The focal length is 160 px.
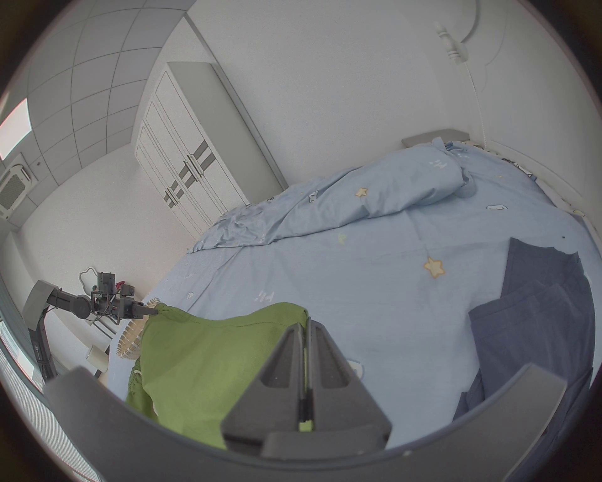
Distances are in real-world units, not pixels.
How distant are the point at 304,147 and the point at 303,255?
124.8cm

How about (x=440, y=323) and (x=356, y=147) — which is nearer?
(x=440, y=323)

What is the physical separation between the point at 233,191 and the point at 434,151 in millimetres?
1343

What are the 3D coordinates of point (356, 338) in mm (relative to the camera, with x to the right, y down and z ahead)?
(76, 131, 192)

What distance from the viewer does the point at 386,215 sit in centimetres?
37.7

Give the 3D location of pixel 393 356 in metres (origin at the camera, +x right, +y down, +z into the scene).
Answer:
(0.111, 0.136, 0.151)

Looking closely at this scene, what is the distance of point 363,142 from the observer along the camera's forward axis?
3.592ft

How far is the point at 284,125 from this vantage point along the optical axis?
4.079ft

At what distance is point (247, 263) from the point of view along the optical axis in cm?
52.0

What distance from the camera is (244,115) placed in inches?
49.91

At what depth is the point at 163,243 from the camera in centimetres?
207.1

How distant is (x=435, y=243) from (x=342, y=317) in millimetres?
209

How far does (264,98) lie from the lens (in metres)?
1.120

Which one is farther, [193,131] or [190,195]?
[190,195]

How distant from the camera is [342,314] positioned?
0.232m

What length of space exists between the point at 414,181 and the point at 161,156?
2.198 m

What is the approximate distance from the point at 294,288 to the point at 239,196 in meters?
1.196

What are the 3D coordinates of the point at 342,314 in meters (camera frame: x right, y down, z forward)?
(0.064, 0.113, 0.233)

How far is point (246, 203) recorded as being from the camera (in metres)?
1.319

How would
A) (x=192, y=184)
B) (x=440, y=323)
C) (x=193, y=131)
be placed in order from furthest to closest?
(x=192, y=184) → (x=193, y=131) → (x=440, y=323)

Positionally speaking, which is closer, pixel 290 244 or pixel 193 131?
pixel 290 244

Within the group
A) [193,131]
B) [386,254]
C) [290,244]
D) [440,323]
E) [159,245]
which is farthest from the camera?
[159,245]

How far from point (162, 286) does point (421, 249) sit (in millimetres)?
1301
